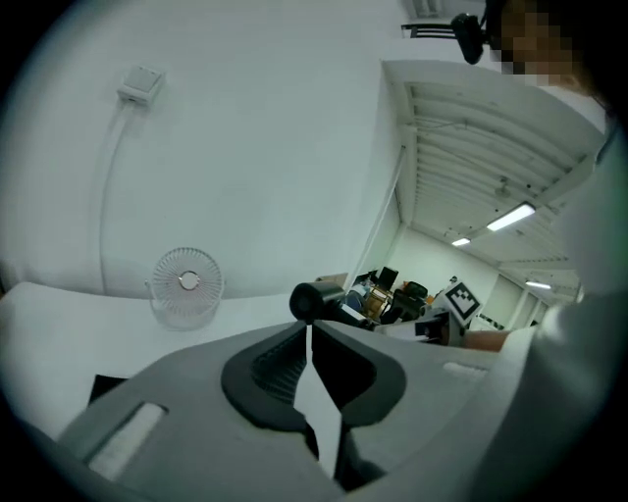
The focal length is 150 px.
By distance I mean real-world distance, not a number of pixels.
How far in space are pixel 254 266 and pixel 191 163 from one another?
1.411 feet

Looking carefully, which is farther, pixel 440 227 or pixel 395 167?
pixel 440 227

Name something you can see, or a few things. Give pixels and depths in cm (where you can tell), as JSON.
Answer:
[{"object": "fan", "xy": [187, 285], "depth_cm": 24.2}, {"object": "hair dryer", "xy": [316, 301], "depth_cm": 23.7}, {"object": "bag", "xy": [99, 387]}]

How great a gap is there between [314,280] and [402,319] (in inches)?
64.43

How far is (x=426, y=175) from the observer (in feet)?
6.760

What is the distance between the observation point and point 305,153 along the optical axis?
55.1 cm

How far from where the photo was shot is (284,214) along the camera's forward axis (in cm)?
60.5

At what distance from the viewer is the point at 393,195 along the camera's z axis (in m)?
2.739

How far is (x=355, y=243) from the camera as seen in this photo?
56.21 inches

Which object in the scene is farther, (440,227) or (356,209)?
(440,227)

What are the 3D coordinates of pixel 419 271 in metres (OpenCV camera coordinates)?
(3.242, 0.667, 3.823)

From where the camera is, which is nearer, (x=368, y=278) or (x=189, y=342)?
(x=189, y=342)

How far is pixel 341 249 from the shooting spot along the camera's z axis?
4.011 feet

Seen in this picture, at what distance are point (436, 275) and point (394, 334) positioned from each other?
16.305 feet

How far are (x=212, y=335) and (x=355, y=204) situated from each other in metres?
1.130

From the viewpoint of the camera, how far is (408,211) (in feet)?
11.519

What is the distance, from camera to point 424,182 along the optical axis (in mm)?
2303

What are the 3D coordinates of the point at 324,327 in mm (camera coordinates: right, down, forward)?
(9, 54, 94)
